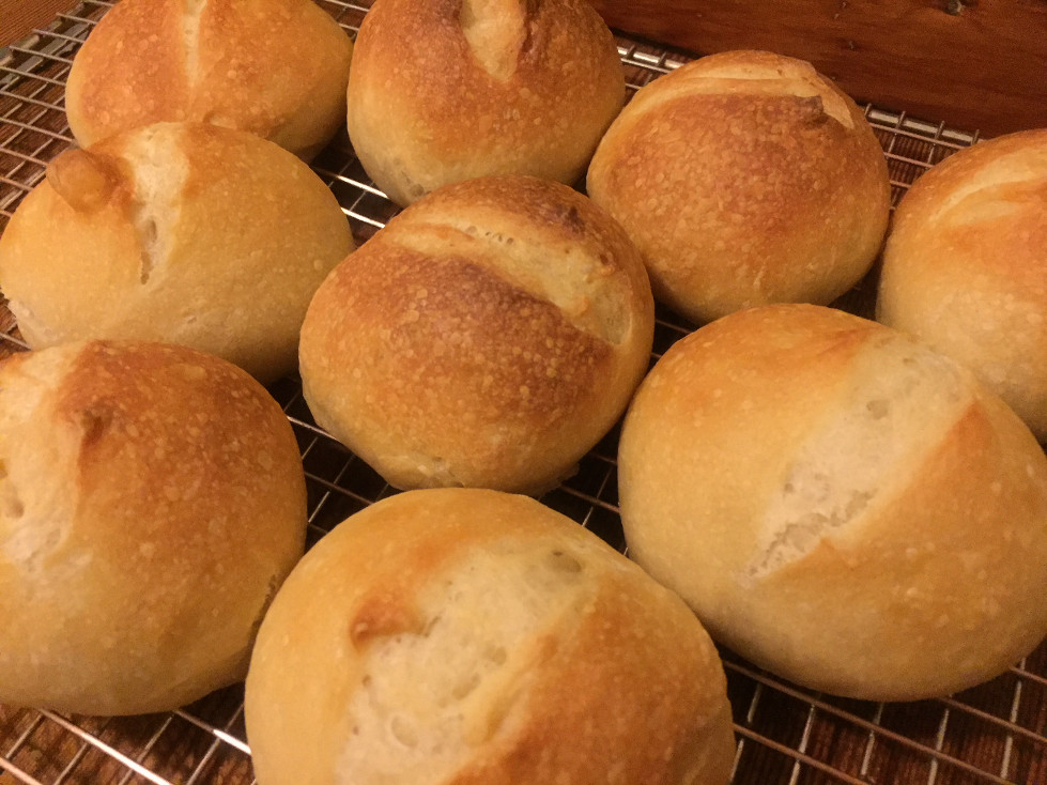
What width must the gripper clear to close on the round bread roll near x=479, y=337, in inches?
3.4 inches
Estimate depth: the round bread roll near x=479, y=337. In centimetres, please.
26.5 centimetres
